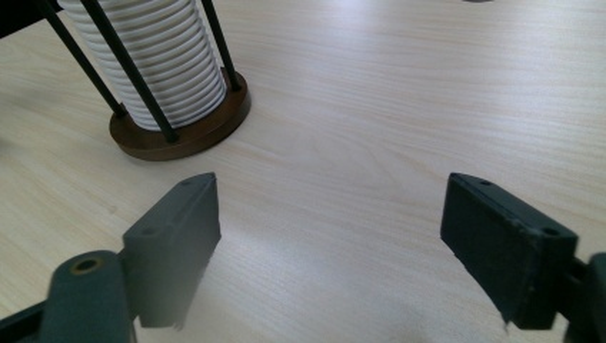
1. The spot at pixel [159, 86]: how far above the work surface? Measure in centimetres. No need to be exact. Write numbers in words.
Five centimetres
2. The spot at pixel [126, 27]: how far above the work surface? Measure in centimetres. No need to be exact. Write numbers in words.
Eight centimetres
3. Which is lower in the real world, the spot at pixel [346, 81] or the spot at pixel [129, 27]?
The spot at pixel [346, 81]
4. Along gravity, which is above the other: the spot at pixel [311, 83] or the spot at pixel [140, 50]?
The spot at pixel [140, 50]
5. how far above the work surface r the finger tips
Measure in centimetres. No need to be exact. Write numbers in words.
Five centimetres
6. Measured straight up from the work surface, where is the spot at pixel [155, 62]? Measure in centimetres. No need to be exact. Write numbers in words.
Six centimetres
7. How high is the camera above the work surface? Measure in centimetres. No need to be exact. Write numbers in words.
Fourteen centimetres
